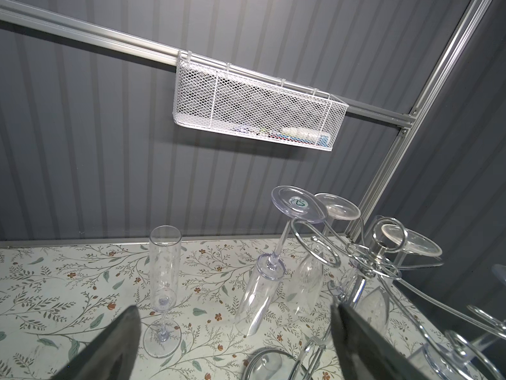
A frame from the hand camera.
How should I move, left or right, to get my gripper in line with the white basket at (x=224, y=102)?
left
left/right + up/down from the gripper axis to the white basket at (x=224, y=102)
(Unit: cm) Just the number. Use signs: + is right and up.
-1.8, 4.7
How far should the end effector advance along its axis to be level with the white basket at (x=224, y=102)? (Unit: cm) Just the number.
38.7
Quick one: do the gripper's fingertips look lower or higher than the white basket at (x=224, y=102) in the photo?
lower
